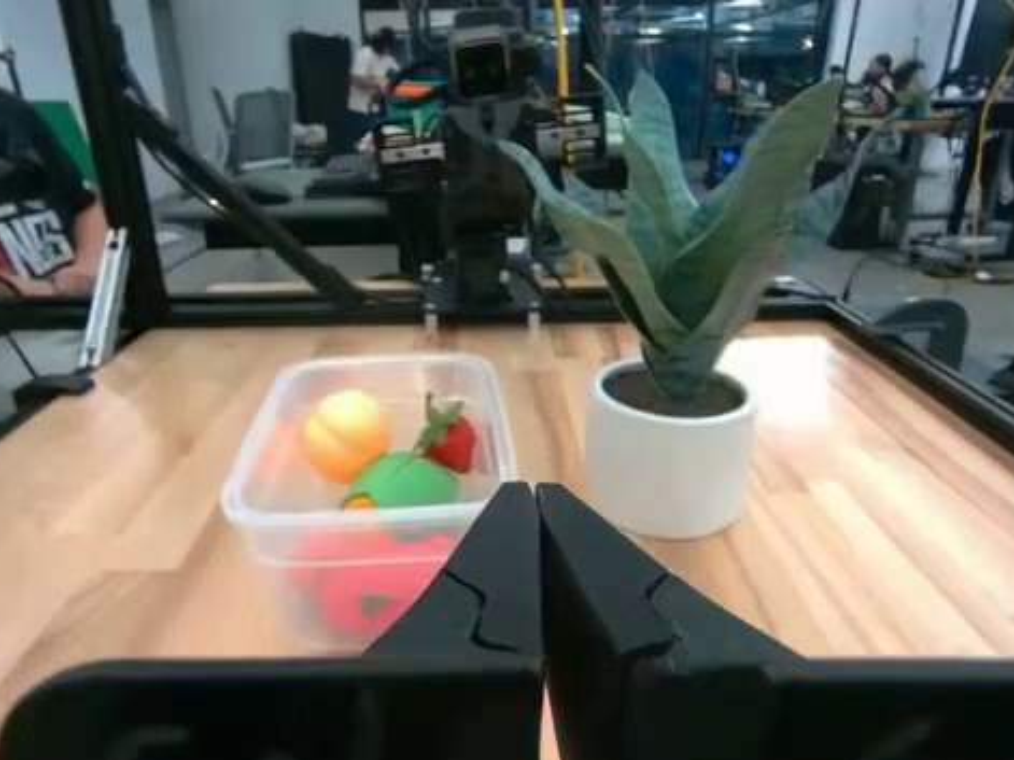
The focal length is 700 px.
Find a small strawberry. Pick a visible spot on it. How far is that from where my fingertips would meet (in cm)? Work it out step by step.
Where the fingertips would meet: pixel (548, 512), depth ≈ 10.9 cm
Small strawberry: pixel (446, 444), depth ≈ 39.7 cm
Ahead = object depth - fingertip depth = 39.7 - 10.9 = 28.8 cm
Right of the fingertips ≈ -3.0 cm
Down from the fingertips ≈ 1.0 cm
Total distance = √(ahead² + right² + down²) = √(28.8² + (-3.0)² + 1.0²) = 29.0 cm
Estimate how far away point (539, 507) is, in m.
0.096
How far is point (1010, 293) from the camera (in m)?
3.190
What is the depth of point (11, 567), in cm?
37.6
